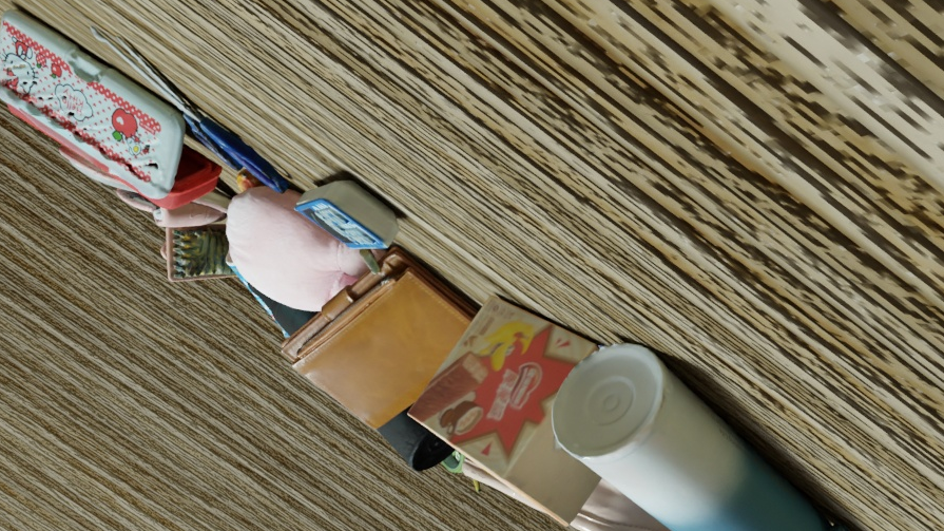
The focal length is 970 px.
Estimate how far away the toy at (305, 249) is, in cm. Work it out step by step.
Edges: (232, 198), (337, 294)
True size parallel to the image plane: about 11.1 cm
Size in pixels = sqrt((337 - 232)^2 + (294 - 198)^2) = 142 px
Distance from the camera = focal length * true size / size in pixels = 970 * 11.1 / 142 = 75.8 cm
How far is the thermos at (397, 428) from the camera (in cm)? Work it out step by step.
Edges: (246, 283), (434, 465)
True size parallel to the image plane: about 22.5 cm
Size in pixels = sqrt((434 - 246)^2 + (465 - 283)^2) = 262 px
Distance from the camera = focal length * true size / size in pixels = 970 * 22.5 / 262 = 83.3 cm
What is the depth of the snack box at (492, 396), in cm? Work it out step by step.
Edges: (437, 371), (600, 484)
True size parallel to the image plane: about 12.0 cm
Size in pixels = sqrt((600 - 437)^2 + (484 - 371)^2) = 198 px
Distance from the camera = focal length * true size / size in pixels = 970 * 12.0 / 198 = 58.8 cm
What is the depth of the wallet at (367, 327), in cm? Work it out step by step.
Edges: (429, 269), (328, 396)
True size parallel to the image plane: about 11.9 cm
Size in pixels = sqrt((429 - 328)^2 + (396 - 269)^2) = 162 px
Distance from the camera = focal length * true size / size in pixels = 970 * 11.9 / 162 = 71.3 cm
